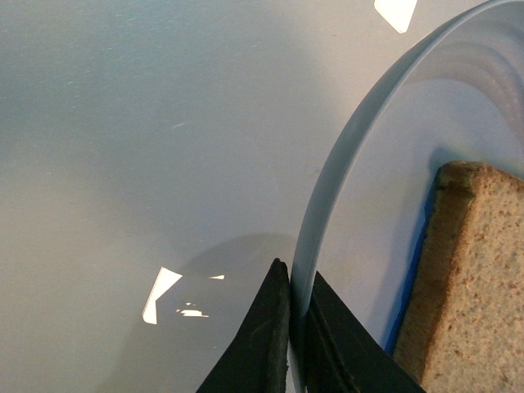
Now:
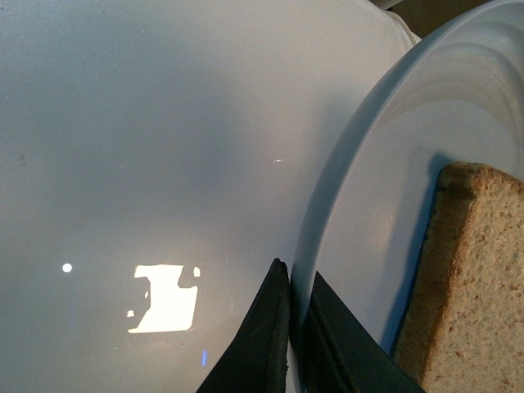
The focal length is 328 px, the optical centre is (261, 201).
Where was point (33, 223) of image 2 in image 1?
hidden
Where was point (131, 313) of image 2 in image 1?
hidden
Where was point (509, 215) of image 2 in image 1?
moved
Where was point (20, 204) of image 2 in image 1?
hidden
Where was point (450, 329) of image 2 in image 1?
moved
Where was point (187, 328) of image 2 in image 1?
hidden
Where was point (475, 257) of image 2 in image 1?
moved
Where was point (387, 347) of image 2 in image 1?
moved
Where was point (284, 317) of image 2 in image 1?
on the gripper
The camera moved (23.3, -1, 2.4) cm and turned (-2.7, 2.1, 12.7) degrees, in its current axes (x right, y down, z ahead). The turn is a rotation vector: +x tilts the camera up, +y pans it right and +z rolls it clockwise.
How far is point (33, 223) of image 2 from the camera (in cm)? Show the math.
In image 1: hidden, so can't triangulate
Depth by eye ≈ 27.0 cm
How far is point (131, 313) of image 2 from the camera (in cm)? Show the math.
In image 1: hidden, so can't triangulate
Depth by eye ≈ 30.9 cm
